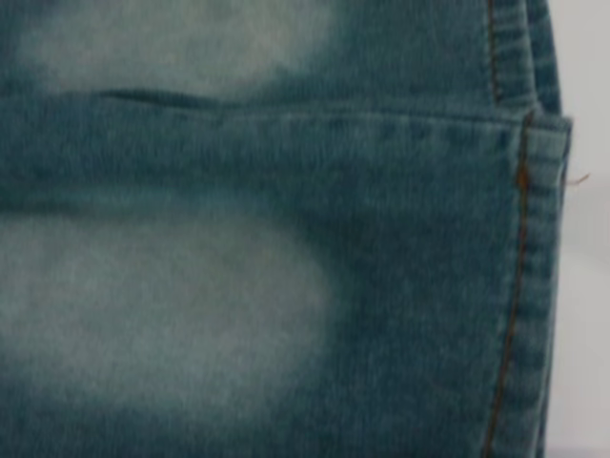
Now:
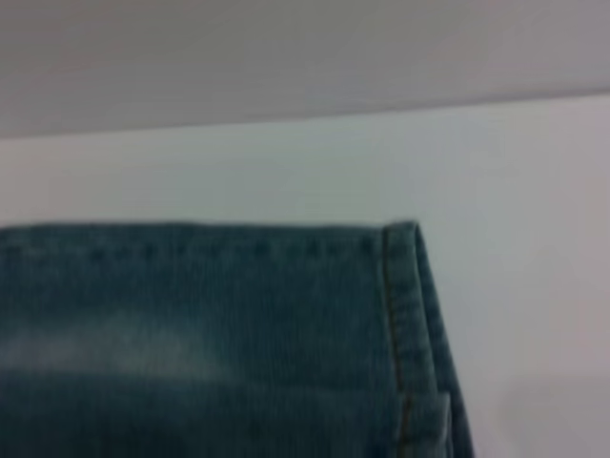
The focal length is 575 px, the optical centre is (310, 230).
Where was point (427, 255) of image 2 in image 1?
out of view
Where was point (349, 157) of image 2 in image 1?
out of view
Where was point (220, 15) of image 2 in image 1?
out of view
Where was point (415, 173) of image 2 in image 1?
out of view
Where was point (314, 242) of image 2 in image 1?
out of view
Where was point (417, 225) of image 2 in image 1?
out of view
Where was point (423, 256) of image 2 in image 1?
out of view
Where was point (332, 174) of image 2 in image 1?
out of view
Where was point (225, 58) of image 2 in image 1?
out of view
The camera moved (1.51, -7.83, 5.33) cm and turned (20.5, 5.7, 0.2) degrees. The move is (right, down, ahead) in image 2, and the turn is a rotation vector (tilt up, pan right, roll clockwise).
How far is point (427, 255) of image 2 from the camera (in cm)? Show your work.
In image 1: out of view, so can't triangulate
Depth by eye ~ 33.2 cm
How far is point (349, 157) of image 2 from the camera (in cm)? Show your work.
In image 1: out of view, so can't triangulate
Depth by eye ~ 39.1 cm
